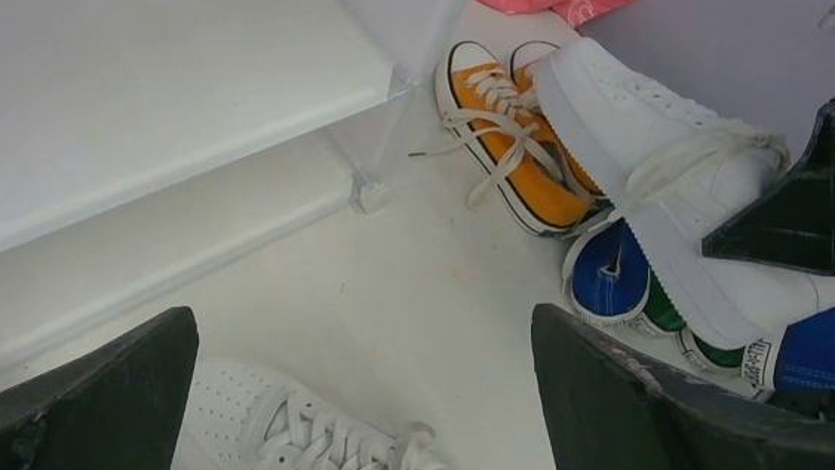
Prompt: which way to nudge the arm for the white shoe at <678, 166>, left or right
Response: Right, no doubt.

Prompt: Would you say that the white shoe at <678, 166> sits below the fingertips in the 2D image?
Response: No.

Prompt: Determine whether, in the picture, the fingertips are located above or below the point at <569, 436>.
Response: The fingertips appear above the point at <569, 436> in the picture.

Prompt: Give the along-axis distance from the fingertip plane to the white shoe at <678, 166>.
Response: Approximately 223 mm.

